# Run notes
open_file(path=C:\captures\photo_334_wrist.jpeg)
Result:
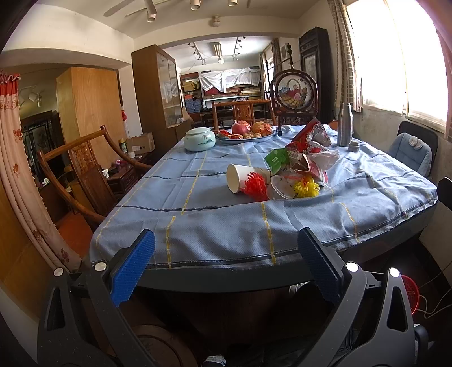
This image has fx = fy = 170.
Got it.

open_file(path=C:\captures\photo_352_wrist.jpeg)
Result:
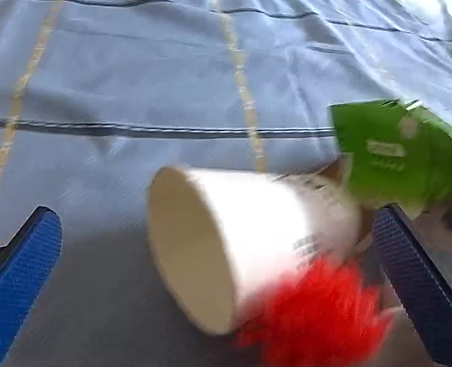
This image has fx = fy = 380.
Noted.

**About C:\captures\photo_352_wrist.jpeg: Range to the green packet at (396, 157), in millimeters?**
195mm

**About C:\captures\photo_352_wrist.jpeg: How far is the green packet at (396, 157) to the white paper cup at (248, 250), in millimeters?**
109mm

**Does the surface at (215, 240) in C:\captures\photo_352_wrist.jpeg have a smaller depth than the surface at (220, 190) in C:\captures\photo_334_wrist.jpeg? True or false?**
True

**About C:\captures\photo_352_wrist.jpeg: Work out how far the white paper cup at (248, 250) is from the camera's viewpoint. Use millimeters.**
138mm

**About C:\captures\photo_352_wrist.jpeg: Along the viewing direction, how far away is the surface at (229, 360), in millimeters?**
164mm

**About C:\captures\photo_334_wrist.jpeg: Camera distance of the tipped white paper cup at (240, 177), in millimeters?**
353mm

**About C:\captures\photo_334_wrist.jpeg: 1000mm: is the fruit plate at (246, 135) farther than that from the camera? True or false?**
False

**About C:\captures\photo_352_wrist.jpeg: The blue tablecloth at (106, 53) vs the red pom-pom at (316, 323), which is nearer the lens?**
The red pom-pom

